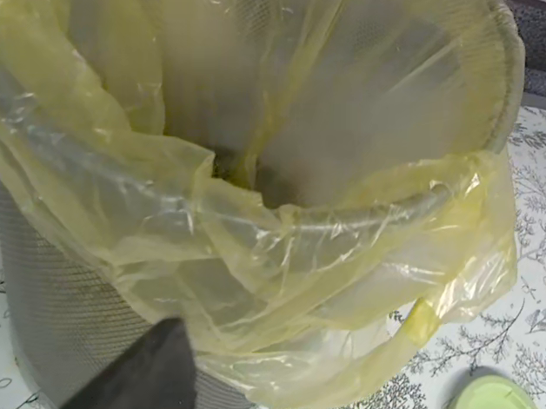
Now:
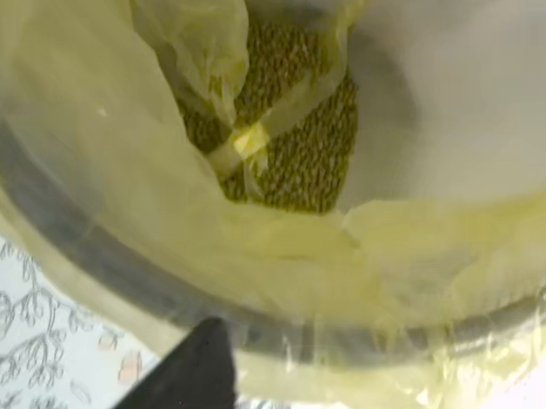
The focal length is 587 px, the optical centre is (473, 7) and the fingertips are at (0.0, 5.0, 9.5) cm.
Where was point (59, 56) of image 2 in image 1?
[27, 16]
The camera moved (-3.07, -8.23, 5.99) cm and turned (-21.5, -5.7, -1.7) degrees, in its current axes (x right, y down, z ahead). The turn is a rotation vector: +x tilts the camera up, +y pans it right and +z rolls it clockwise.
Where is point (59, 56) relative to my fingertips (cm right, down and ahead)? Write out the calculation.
Same point in image 1: (27, 16)
Lens distortion: small
Corrected for the turn = (27, 16) rotated by (21.5, 5.7, 1.7) degrees = (90, -219)
Disparity in y = -219 − 56 = -275 px
Pixels from centre = -219 − 7 = -226 px
Depth = (focal length × move down − pixels from centre × move ahead) / disparity = (587 × (-8.23) − (-226) × 5.99) / (-275) = (-4831.01 − (-1353.74)) / (-275) = -3477.27 / (-275) = 12.6 cm
Right of the camera = (x − centre x) × depth / focal length = (59 − 473) × 12.6 / 587 = -8.9 cm
Down from the camera = (y − centre y) × depth / focal length = (56 − 7) × 12.6 / 587 = 1.1 cm
Offset = (right, down, depth) − fingertips = (-8.9, 1.1, 12.6) − (0.0, 5.0, 9.5) = (-8.9, -3.9, 3.1) cm
Would the fingertips close on that exact spot? no
